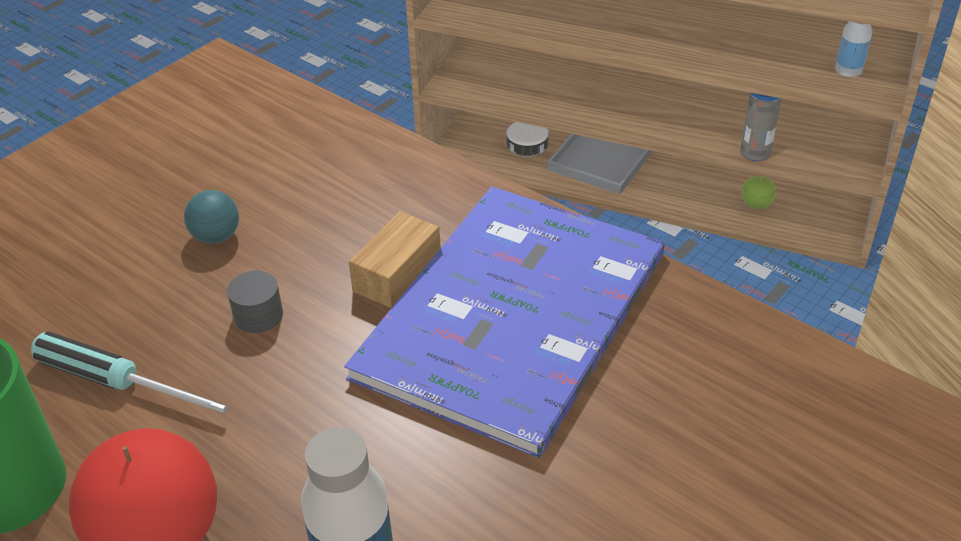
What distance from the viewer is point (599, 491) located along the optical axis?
0.671 meters

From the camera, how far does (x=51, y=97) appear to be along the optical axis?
246.1cm

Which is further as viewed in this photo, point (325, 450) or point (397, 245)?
point (397, 245)

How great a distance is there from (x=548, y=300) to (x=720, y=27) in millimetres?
1355

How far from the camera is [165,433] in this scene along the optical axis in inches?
24.70

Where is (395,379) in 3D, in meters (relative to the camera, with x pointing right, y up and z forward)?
(-0.055, -0.070, 0.722)

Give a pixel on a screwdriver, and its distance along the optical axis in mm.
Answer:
(101,367), 725 mm

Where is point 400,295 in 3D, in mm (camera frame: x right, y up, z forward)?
(-56, -18, 789)

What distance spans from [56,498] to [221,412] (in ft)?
0.355

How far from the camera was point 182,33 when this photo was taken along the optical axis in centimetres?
264.3

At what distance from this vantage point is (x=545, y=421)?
0.694 m

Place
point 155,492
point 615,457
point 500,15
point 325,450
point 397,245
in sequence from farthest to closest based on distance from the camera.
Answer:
point 500,15, point 397,245, point 615,457, point 155,492, point 325,450

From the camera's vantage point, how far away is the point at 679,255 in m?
2.052

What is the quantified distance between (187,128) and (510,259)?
32.4cm

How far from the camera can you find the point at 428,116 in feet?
7.245

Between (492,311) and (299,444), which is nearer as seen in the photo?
(299,444)

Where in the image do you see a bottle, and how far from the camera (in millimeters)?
(343, 491), 545 millimeters

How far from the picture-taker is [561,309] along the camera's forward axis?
0.764 metres

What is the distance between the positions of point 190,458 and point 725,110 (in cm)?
163.7
